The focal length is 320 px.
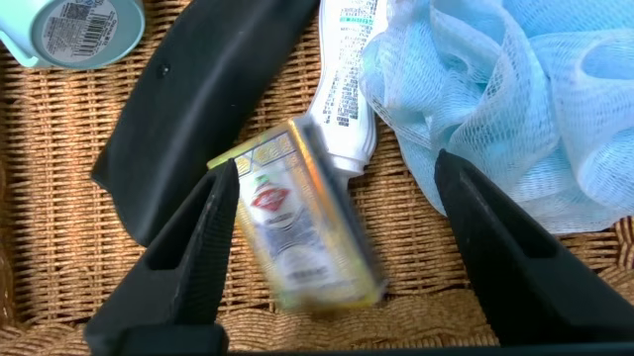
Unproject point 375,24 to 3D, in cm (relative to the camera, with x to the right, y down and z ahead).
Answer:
(3.4, -7.9, 16.5)

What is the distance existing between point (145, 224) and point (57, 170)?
3.59 inches

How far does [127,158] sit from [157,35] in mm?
86

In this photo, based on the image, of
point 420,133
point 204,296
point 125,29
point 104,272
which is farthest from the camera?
point 104,272

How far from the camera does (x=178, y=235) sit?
3.26 inches

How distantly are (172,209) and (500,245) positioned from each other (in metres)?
0.151

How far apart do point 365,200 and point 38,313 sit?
221 mm

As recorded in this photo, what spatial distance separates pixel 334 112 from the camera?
163 millimetres

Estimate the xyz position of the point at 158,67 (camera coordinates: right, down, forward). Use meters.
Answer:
(-0.083, -0.059, 0.173)

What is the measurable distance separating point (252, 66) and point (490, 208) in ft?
0.453

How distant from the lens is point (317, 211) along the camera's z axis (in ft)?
0.520

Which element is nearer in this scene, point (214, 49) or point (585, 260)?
point (214, 49)

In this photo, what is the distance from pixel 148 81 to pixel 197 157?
0.051 meters

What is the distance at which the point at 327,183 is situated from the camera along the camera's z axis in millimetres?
158

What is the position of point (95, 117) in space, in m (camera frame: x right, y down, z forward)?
(-0.140, -0.039, 0.207)

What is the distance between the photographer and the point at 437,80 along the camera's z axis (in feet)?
0.439

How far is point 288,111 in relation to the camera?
7.70 inches

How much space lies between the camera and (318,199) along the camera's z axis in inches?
6.21

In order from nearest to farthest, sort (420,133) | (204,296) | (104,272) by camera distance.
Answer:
(204,296) → (420,133) → (104,272)

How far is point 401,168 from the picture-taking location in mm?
198

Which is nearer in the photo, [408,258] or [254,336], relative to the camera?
[254,336]

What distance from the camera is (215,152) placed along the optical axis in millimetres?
176
